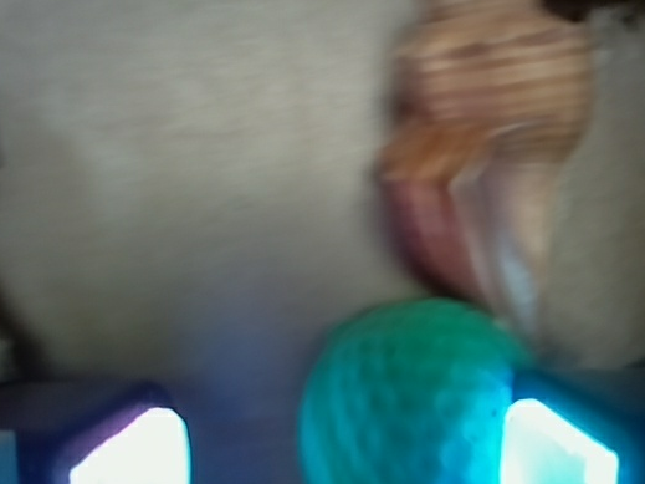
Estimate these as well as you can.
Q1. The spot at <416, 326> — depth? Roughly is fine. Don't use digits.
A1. Six centimetres

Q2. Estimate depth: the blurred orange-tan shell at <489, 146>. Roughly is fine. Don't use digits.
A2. Five centimetres

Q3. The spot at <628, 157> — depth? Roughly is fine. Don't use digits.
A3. Eight centimetres

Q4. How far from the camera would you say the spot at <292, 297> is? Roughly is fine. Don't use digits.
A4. Seven centimetres

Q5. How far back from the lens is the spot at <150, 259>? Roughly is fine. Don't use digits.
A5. Seven centimetres

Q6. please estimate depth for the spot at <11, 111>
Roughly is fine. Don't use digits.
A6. Seven centimetres

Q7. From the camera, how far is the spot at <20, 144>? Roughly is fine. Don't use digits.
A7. Seven centimetres

